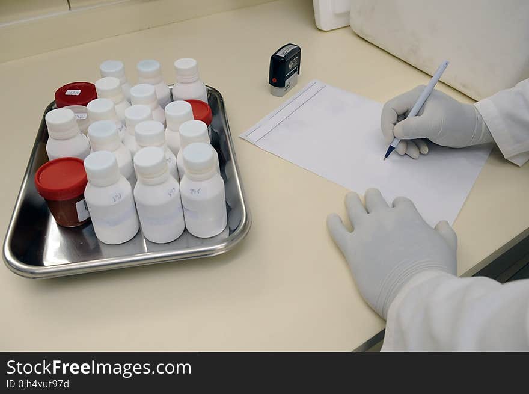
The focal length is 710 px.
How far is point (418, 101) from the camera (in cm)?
80.5
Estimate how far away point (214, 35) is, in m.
1.048
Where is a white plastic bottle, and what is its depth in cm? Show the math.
Position in the image: (157, 197)
Edge pixels: (147, 147), (165, 242)
Size in the image = √((165 - 147)² + (242 - 147)²) = 97 px
True size ≈ 9.1 cm
Distance from the camera = focal length · true size / size in the image = 710 · 9.1 / 97 = 66.6 cm
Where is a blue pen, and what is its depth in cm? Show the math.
Position in the image: (421, 101)
Edge pixels: (383, 159), (447, 60)
Size in the image = √((447 - 383)² + (159 - 60)²) = 118 px
True size ≈ 13.2 cm
Distance from the camera = focal length · true size / size in the image = 710 · 13.2 / 118 = 79.4 cm
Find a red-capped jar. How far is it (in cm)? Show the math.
Position in the image: (64, 190)
Edge pixels: (55, 159), (74, 226)
Size in the image = √((74 - 55)² + (226 - 159)²) = 70 px
True size ≈ 6.9 cm
Distance from the camera = focal length · true size / size in the image = 710 · 6.9 / 70 = 70.0 cm
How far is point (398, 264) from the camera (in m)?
0.670
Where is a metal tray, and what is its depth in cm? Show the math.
Position in the image: (83, 244)
Edge pixels: (3, 248), (241, 190)
Size in the image = √((241 - 3)² + (248 - 190)²) = 245 px
True size ≈ 24.3 cm
Distance from the camera = focal length · true size / size in the image = 710 · 24.3 / 245 = 70.4 cm
